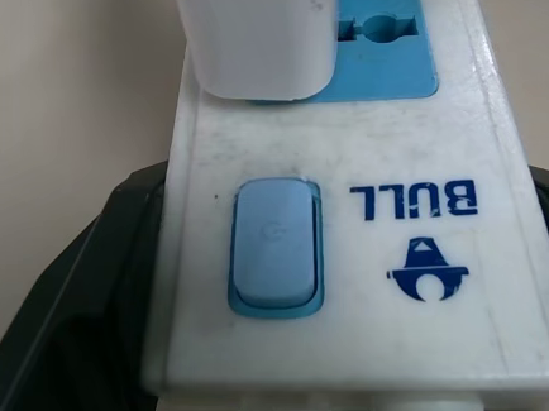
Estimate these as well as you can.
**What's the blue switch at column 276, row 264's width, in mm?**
It measures about 13 mm.

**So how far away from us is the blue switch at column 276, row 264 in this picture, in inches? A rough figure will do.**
Estimated at 3 in.

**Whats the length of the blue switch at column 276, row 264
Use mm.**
Roughly 20 mm.

